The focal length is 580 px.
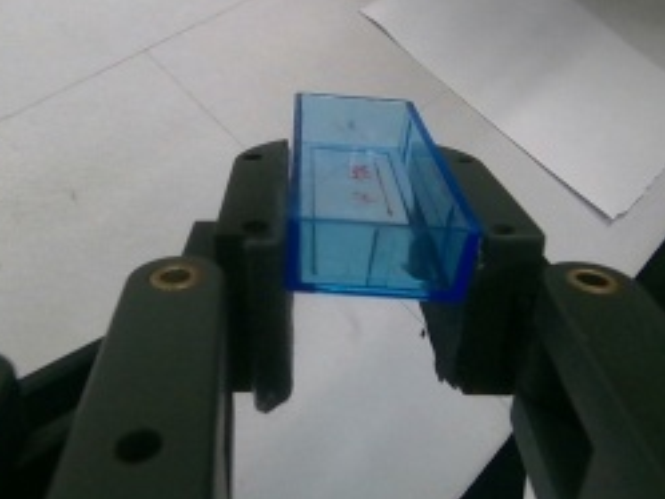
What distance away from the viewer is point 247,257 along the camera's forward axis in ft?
0.276

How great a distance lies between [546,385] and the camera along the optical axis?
8.7cm

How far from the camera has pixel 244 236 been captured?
0.283 feet

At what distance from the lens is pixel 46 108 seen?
210 millimetres

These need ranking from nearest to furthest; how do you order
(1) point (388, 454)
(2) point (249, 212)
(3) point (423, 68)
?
(2) point (249, 212)
(1) point (388, 454)
(3) point (423, 68)

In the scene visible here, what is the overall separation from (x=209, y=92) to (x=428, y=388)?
0.461 feet

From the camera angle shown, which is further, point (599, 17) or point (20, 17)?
point (599, 17)

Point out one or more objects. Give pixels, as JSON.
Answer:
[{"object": "clear blue plastic cap", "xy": [361, 190]}]

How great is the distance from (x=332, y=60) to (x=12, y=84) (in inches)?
5.05

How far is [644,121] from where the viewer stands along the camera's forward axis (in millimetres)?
274

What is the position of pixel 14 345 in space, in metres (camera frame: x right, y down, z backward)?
(-0.094, 0.029, -0.168)

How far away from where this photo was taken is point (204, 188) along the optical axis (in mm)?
208

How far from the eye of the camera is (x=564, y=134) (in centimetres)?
25.8

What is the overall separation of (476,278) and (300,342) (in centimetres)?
10.6

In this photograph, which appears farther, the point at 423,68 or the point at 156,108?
the point at 423,68

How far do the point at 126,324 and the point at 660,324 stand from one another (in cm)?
6.7

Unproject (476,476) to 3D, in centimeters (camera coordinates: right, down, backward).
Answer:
(4.4, 7.0, -18.0)

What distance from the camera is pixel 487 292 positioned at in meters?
0.091
